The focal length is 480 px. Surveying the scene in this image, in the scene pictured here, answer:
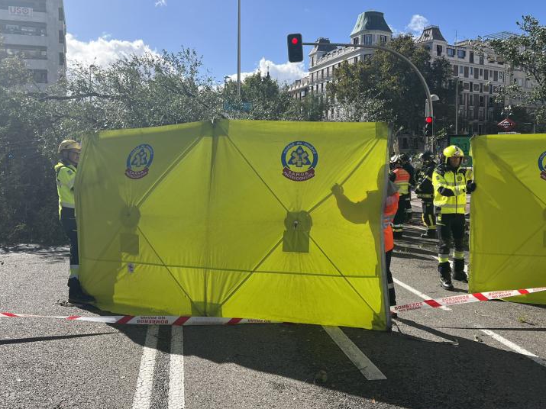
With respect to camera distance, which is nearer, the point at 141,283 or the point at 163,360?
the point at 163,360

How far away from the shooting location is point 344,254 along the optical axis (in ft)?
15.7

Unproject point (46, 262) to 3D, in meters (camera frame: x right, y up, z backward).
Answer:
(-4.31, -1.11, -8.99)

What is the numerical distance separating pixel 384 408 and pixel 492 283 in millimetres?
3458

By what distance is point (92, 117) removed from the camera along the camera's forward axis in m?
14.0

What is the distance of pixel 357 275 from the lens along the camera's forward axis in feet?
15.6

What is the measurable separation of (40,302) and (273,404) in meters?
4.03

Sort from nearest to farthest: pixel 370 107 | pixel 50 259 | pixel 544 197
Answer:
1. pixel 544 197
2. pixel 50 259
3. pixel 370 107

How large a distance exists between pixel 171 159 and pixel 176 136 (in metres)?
0.25

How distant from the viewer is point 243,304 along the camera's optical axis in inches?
196

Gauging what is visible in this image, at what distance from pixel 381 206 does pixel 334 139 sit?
0.82 metres

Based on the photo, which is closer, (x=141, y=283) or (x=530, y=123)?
(x=141, y=283)

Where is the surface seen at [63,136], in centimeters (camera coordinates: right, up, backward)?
(-589, 192, -1318)

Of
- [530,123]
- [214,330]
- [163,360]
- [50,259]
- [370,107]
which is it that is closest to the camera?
[163,360]

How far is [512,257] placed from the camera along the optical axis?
6.19 metres

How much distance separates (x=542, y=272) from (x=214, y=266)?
413cm

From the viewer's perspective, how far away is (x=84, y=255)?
18.9 feet

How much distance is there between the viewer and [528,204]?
6131mm

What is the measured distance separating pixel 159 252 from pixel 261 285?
47.8 inches

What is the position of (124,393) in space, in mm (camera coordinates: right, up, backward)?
(-1126, -1424, -3637)

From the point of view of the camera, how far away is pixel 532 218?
6133mm

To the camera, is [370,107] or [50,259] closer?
[50,259]

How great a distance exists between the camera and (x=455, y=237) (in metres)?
7.10
